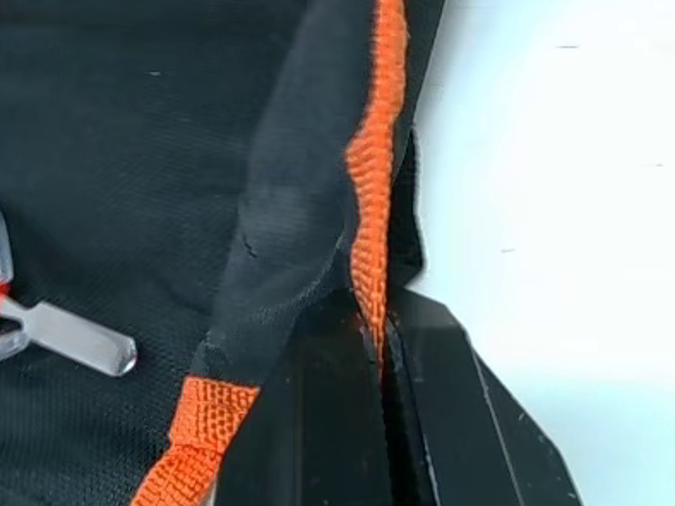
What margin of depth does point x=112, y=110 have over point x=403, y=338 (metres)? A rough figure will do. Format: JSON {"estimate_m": 0.06}
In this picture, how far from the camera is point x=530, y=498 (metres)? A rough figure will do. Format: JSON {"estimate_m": 0.06}
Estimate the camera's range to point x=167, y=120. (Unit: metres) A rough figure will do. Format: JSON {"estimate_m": 0.13}
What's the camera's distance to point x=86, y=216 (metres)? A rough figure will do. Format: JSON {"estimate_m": 0.13}
